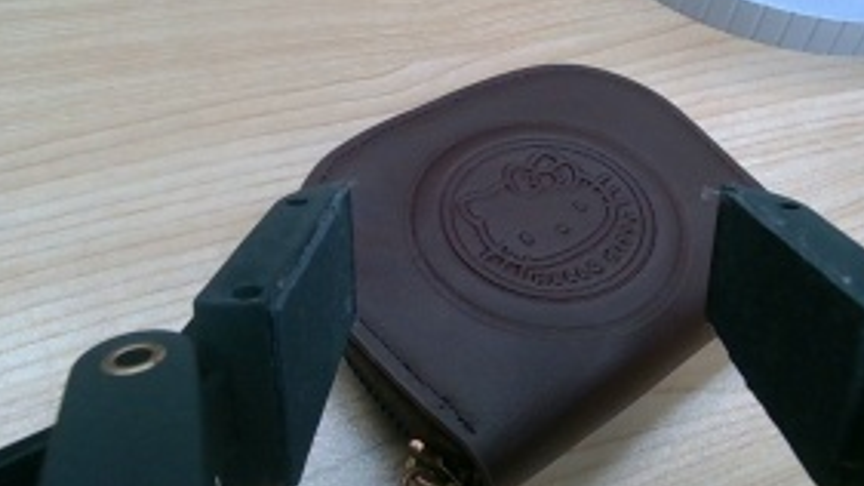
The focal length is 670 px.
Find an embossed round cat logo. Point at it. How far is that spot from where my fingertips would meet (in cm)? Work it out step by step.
Where the fingertips would meet: pixel (527, 238), depth ≈ 11.4 cm
Embossed round cat logo: pixel (545, 216), depth ≈ 15.1 cm
Forward = object depth − fingertip depth = 15.1 − 11.4 = 3.7 cm
Right of the fingertips ≈ 0.7 cm
Down from the fingertips ≈ -0.2 cm
Total distance = √(forward² + right² + down²) = √(3.7² + 0.7² + (-0.2)²) = 3.8 cm
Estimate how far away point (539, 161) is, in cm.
16.3
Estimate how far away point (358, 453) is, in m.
0.137
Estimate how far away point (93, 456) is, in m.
0.053
